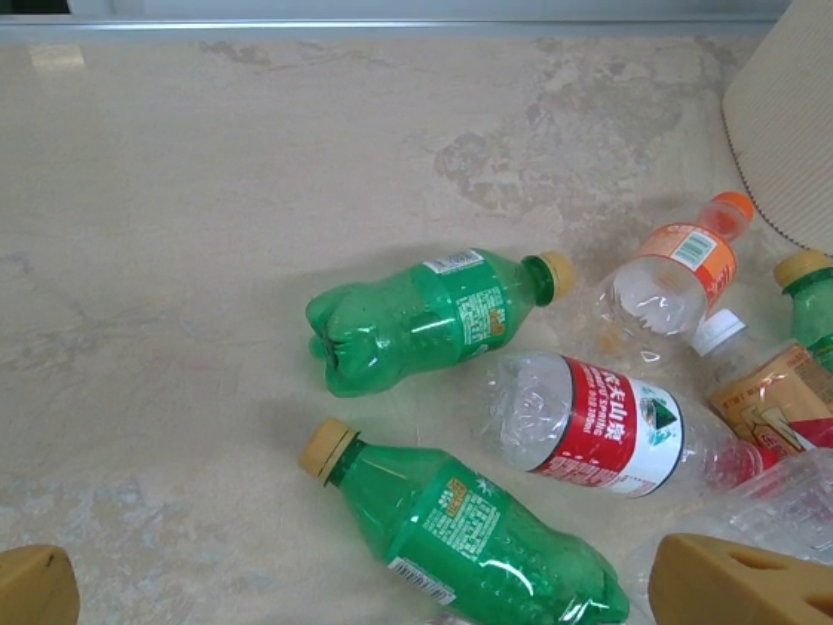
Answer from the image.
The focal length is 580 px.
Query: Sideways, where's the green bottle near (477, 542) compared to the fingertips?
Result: It comes to 5.3 cm right.
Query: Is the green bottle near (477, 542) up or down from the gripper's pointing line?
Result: You'd move down.
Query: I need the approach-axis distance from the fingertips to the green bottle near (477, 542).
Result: Estimated 12.0 cm.
